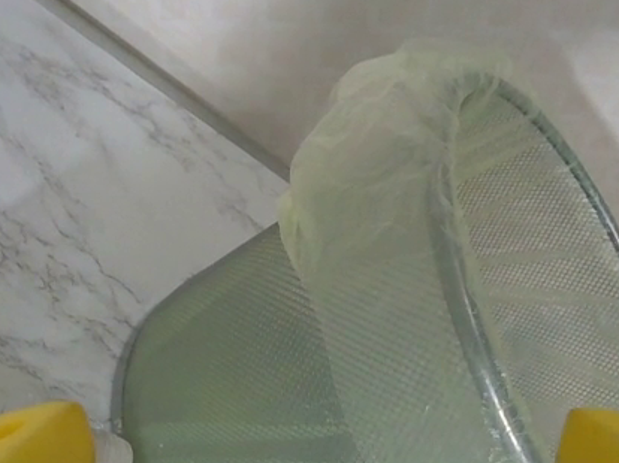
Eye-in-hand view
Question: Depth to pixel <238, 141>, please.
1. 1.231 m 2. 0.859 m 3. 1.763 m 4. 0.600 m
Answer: 4

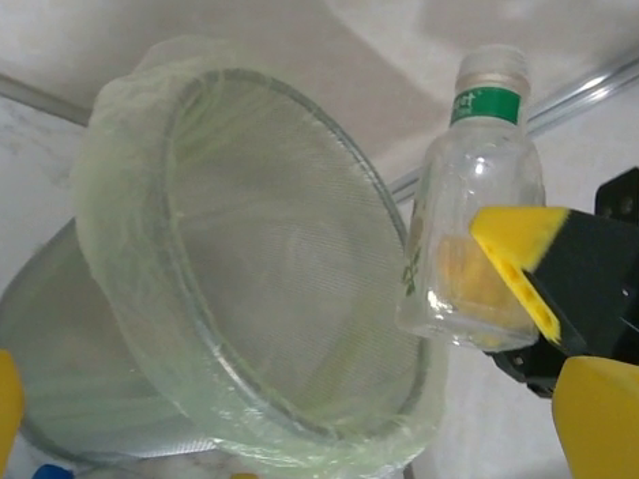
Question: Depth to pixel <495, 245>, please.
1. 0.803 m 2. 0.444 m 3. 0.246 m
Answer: 3

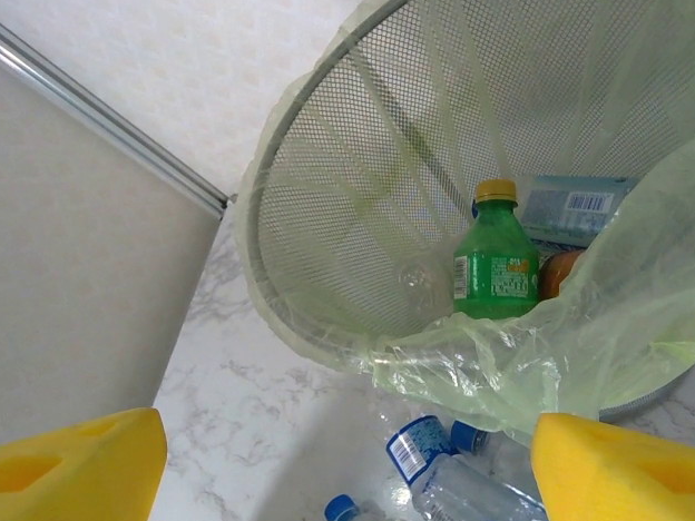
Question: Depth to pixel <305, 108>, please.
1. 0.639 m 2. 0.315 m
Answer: 2

